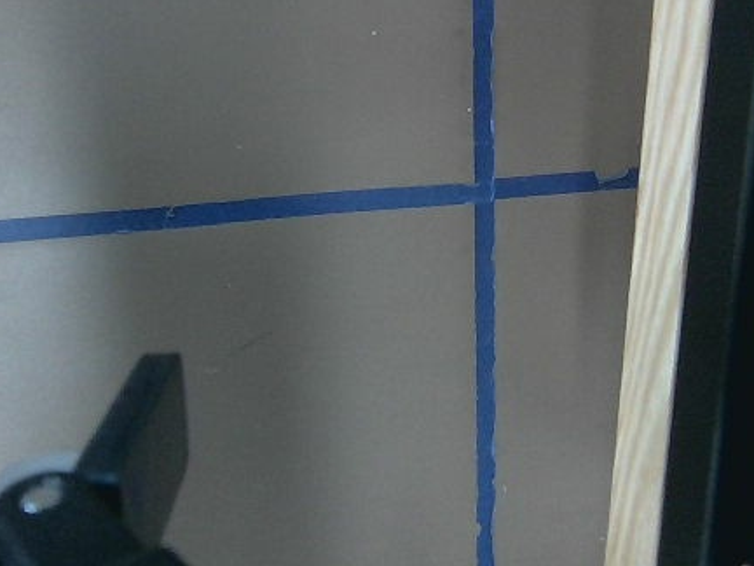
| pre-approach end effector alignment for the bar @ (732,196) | right 36 mm; up 46 mm |
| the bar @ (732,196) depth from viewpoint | 105 mm |
